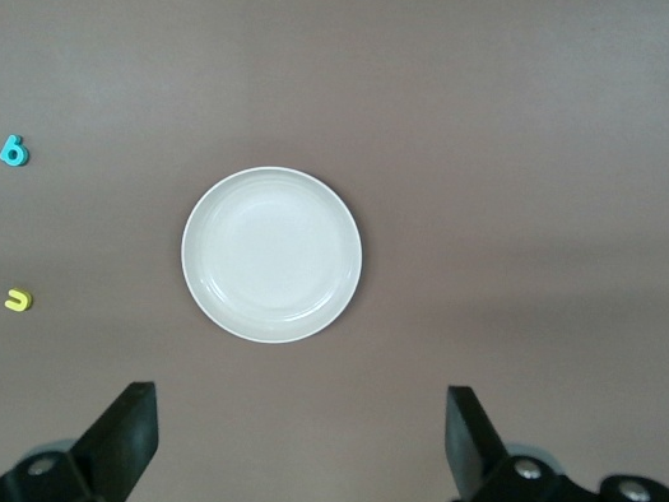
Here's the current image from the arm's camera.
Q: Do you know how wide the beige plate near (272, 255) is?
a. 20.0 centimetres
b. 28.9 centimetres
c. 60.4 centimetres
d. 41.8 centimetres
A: a.
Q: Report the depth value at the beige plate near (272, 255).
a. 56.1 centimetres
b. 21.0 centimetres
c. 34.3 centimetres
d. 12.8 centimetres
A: a.
